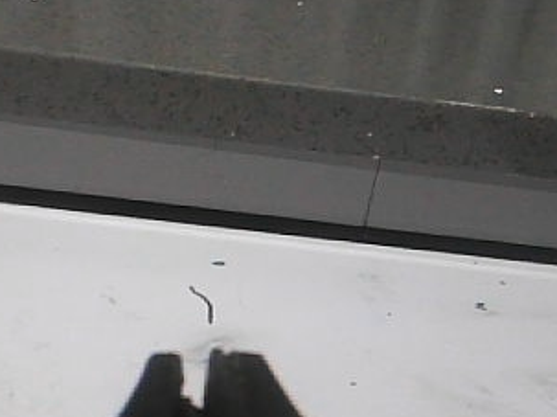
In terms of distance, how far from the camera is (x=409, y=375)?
439 millimetres

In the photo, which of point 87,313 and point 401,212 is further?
point 401,212

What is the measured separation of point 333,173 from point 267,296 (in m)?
0.10

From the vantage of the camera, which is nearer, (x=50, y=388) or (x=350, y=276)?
(x=50, y=388)

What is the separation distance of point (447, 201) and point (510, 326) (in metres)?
0.09

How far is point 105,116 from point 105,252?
8.0 centimetres

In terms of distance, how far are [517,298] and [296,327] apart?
0.460ft

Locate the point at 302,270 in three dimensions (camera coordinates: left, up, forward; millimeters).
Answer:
(-13, -35, 513)

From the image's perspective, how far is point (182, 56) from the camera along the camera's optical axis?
527 millimetres

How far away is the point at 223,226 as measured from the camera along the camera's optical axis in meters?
0.56

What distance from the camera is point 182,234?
530mm

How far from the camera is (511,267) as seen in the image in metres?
0.56

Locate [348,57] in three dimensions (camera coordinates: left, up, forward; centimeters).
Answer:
(-4.3, 9.4, 56.9)

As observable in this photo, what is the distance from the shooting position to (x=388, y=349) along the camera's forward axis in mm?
458

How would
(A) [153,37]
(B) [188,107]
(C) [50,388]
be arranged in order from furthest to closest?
(A) [153,37]
(B) [188,107]
(C) [50,388]

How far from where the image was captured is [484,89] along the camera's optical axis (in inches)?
21.64

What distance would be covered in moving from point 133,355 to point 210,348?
3.8 cm

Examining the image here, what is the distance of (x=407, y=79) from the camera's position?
543 millimetres

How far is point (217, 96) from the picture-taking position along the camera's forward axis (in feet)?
1.68

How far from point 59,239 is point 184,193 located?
83 millimetres

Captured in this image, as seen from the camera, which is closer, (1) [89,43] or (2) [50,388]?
(2) [50,388]

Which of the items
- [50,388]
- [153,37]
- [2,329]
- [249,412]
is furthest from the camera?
[153,37]

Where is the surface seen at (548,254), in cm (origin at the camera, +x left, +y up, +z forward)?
(-16.7, -2.9, 57.8)
